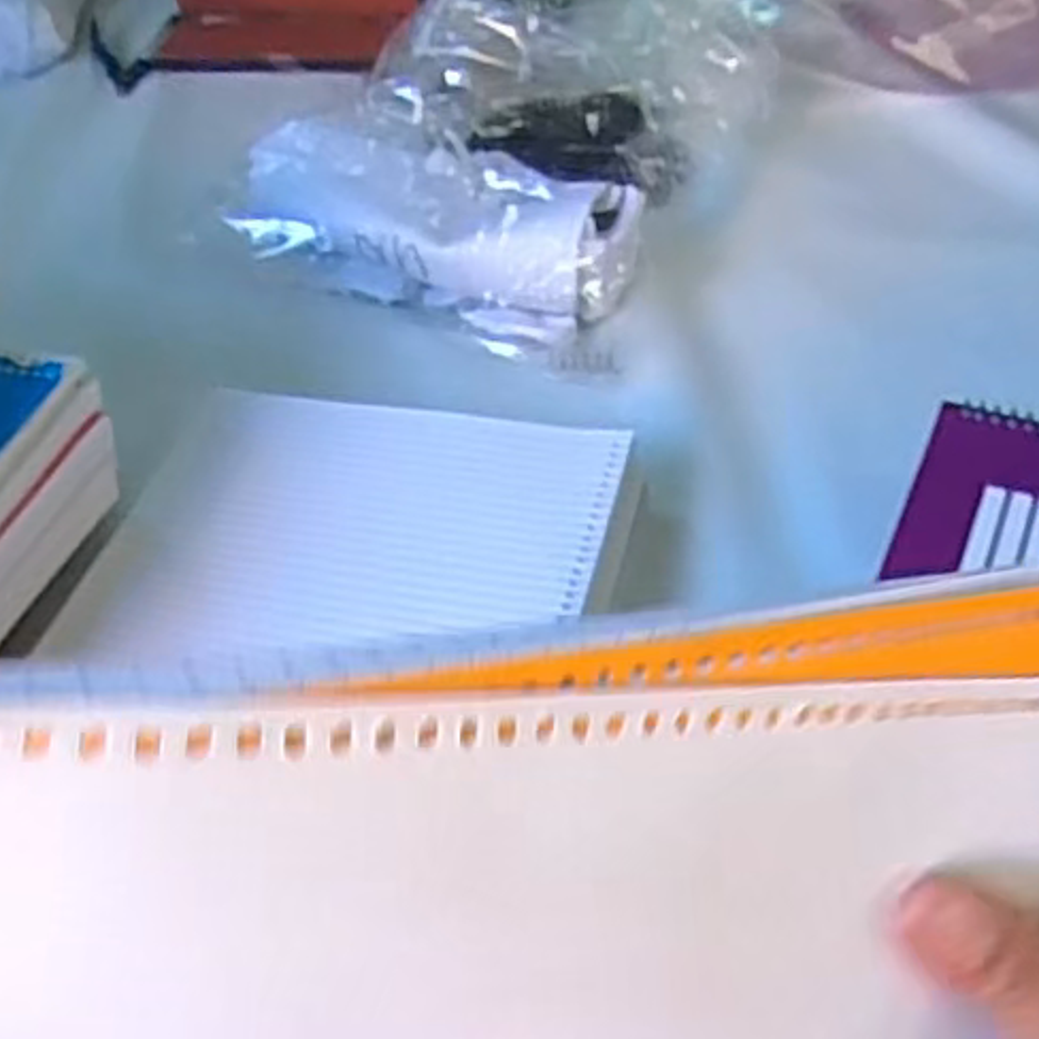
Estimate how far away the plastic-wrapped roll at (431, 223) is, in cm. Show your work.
Opposite edges: (242, 185), (628, 287)
Physical size ≈ 21.6 cm
Size in pixels = sqrt((628 - 242)^2 + (287 - 185)^2) = 399 px
Focal length ≈ 1220 px
Distance = focal length * physical size / size in pixels = 1220 * 21.6 / 399 = 66.0 cm
